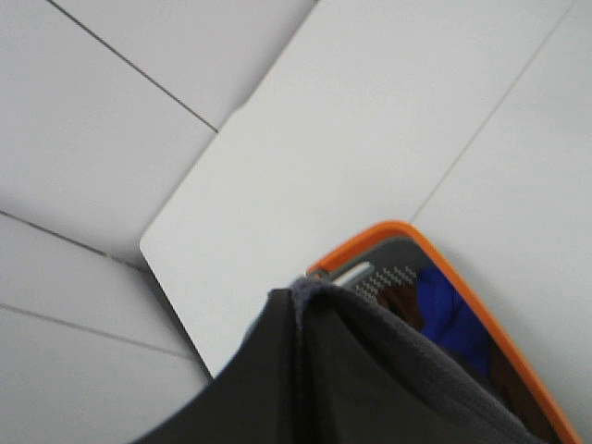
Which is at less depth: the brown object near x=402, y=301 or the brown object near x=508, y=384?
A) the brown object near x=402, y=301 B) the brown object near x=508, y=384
B)
